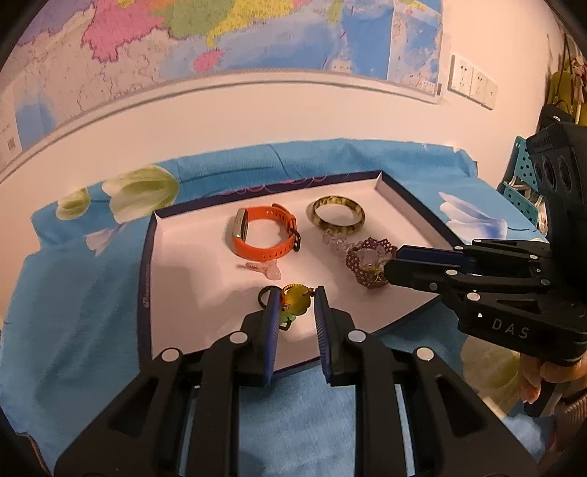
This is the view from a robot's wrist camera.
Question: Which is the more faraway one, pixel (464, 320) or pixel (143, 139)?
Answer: pixel (143, 139)

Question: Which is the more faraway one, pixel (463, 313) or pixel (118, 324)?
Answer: pixel (118, 324)

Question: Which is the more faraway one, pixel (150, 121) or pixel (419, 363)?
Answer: pixel (150, 121)

